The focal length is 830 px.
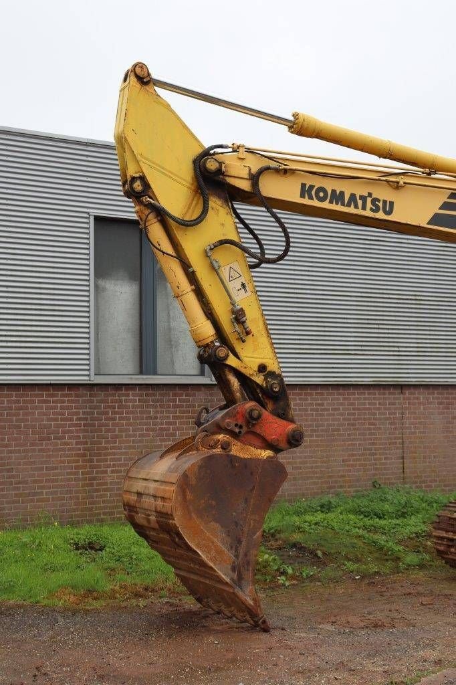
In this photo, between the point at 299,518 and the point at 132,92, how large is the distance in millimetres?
7135

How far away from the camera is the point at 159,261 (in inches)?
272

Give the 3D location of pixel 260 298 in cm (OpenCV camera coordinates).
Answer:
(52, -70, 1327)

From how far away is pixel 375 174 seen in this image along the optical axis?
757 cm

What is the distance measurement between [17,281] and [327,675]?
23.8 ft

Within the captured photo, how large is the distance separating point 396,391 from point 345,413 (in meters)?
1.22

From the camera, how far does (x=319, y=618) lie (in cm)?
764

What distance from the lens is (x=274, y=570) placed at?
9742 mm

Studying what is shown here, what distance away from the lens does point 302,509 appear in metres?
12.6

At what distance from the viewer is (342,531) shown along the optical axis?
37.4ft

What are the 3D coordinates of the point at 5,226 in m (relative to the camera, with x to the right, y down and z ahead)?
(-3.02, -1.58, 11.27)

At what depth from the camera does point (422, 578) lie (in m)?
9.59

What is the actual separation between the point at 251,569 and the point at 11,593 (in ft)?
11.2

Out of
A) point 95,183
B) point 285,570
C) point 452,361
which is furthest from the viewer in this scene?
point 452,361

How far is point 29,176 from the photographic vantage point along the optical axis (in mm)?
11477

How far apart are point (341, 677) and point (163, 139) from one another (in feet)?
14.3

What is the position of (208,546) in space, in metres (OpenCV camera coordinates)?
(-0.15, 1.50, 6.11)

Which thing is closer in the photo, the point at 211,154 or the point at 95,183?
the point at 211,154

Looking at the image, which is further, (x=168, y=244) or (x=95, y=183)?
(x=95, y=183)

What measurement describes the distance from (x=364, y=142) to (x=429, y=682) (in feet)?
14.9

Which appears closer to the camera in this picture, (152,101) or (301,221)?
(152,101)

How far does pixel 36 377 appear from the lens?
11242 mm

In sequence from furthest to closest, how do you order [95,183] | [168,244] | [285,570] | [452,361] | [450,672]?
[452,361] → [95,183] → [285,570] → [168,244] → [450,672]
